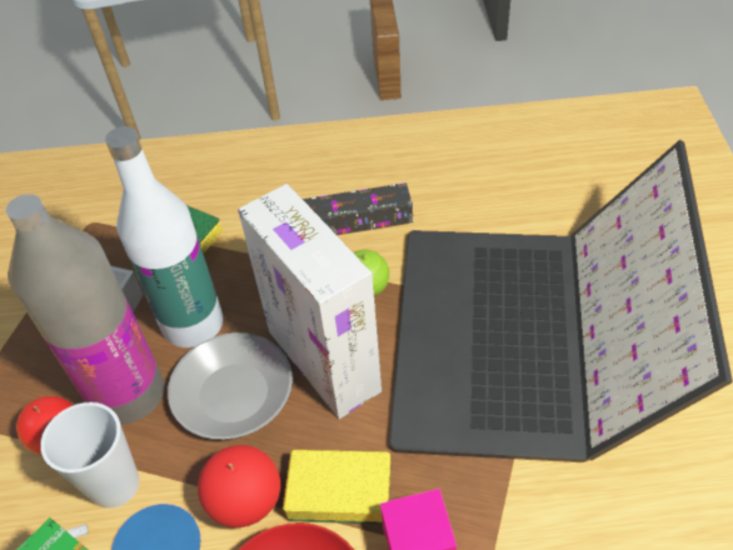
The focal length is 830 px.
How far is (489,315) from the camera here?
99.8 cm

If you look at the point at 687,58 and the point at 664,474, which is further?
the point at 687,58

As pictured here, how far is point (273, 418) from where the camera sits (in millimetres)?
915

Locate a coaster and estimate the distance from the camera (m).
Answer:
[155,548], 0.851 m

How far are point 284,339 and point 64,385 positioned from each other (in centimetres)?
26.6

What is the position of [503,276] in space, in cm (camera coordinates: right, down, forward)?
(17.2, 0.2, 103.6)

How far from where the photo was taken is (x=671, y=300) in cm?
84.2

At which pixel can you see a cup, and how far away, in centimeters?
[88,444], 87.8 centimeters

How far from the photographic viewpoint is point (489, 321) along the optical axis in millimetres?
993

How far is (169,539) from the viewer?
0.856 metres

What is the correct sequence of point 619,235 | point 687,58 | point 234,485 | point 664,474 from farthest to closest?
point 687,58 > point 619,235 > point 664,474 > point 234,485

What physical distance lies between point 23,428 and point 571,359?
0.609 meters

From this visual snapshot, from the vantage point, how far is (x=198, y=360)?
97.8 cm

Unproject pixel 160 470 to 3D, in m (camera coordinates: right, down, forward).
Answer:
(-0.224, 0.214, 0.910)

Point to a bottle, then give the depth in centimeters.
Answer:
(163,248), 87.3 centimeters

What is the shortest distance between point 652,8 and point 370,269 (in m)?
1.992

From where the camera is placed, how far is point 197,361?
0.977m

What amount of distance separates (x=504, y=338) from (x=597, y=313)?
111mm

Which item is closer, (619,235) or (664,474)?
(664,474)

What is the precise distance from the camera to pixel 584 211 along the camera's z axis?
1.115 meters
